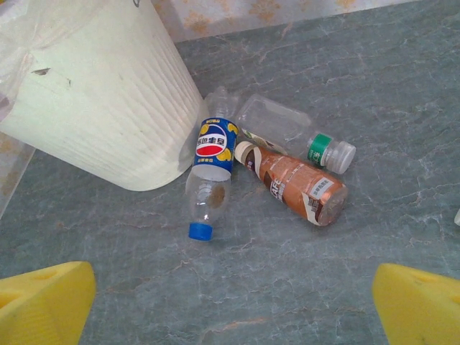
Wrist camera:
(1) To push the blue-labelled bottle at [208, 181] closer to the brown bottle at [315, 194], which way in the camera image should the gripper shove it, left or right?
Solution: right
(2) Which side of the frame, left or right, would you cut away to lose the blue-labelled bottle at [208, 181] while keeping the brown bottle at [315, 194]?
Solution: left
